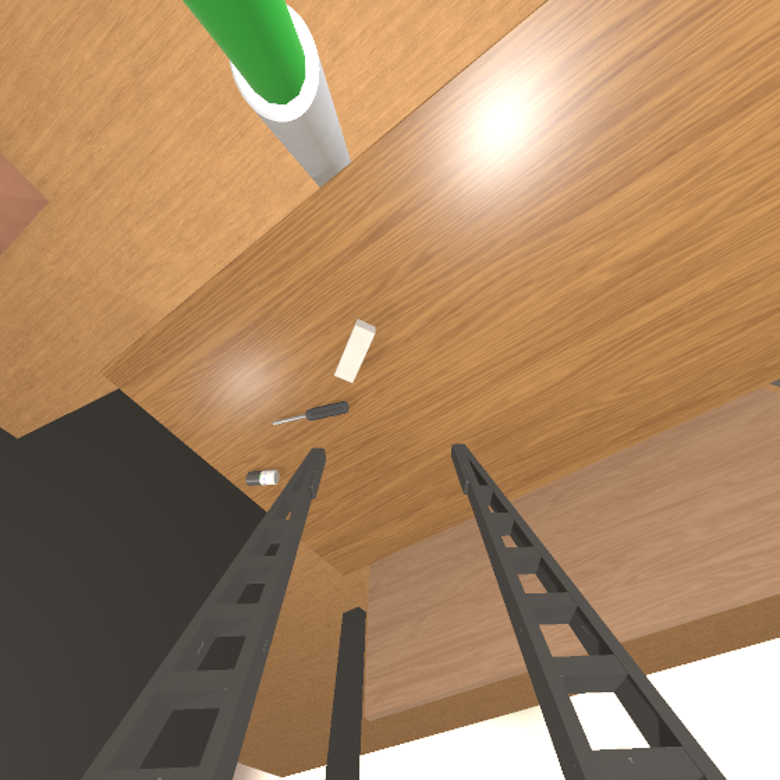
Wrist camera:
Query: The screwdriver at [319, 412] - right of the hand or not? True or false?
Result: false
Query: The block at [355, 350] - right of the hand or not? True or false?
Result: false
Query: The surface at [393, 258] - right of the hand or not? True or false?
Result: true
